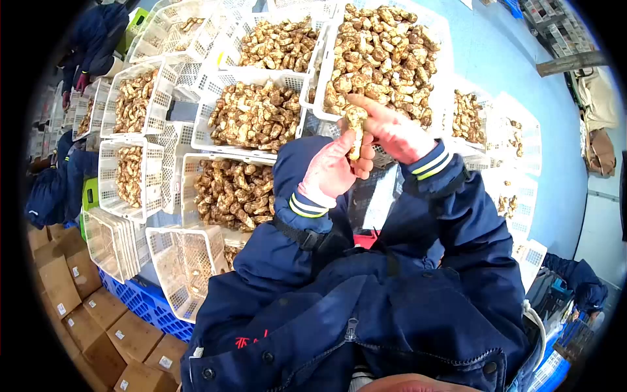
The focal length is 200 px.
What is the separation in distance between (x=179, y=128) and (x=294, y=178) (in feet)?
2.238

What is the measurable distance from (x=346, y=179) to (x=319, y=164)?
64mm

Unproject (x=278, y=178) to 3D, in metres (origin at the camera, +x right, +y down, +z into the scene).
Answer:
(-0.106, -0.037, 0.417)

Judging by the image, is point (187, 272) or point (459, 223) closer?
point (459, 223)

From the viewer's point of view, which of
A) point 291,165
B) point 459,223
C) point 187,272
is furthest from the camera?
point 187,272

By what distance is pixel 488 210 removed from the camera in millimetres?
245

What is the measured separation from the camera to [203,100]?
66.9 cm

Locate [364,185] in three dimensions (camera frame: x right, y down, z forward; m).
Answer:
(0.165, -0.047, 0.914)

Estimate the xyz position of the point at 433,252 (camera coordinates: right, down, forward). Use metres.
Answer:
(0.268, 0.144, 0.451)

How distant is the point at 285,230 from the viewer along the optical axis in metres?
0.309

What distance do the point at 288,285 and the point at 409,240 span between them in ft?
1.160

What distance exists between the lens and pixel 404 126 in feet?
0.887

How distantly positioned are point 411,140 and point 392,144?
30mm

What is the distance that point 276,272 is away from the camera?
11.52 inches

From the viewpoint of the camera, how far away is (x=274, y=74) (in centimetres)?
68.4

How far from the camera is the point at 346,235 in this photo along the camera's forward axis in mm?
470

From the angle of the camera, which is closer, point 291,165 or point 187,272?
point 291,165

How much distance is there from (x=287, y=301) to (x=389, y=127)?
273 millimetres

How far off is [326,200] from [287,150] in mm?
169

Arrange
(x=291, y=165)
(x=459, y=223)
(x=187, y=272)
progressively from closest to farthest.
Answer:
(x=459, y=223) → (x=291, y=165) → (x=187, y=272)

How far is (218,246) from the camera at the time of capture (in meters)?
0.674

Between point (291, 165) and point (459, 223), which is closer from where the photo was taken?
point (459, 223)

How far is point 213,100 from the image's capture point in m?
0.732
